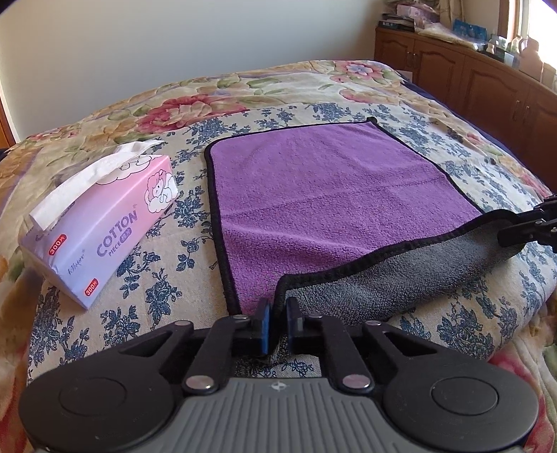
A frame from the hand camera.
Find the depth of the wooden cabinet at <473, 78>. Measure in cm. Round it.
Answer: About 88 cm.
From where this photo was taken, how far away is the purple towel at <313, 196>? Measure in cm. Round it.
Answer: About 26 cm.
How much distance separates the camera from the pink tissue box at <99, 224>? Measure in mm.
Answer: About 171 mm.
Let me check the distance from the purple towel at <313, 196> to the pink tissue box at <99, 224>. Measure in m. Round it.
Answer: About 0.19 m.
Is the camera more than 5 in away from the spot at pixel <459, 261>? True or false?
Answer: True.
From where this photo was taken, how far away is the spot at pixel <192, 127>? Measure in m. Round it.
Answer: About 0.42 m.
